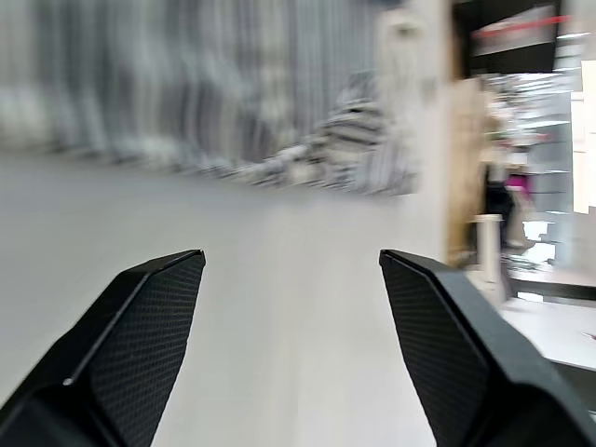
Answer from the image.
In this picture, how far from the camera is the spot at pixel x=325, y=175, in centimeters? 21.3 cm
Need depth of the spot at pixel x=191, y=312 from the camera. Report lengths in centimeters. 9.2 cm
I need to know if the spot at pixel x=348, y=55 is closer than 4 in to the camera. nope
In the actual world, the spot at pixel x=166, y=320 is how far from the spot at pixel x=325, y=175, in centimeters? 16.5 cm
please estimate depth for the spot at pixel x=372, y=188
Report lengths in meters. 0.276 m
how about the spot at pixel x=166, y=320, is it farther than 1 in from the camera yep
